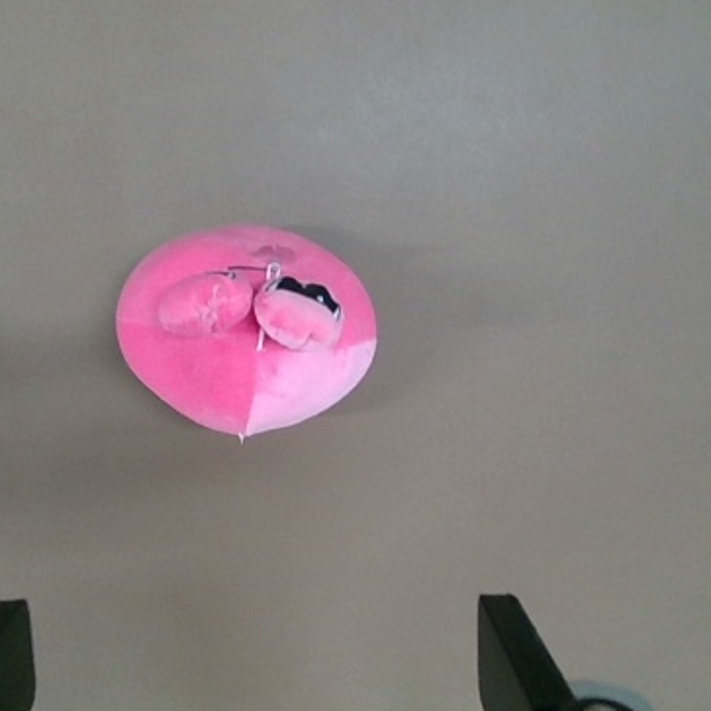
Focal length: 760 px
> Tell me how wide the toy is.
18.2 centimeters
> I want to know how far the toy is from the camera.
47.6 centimeters
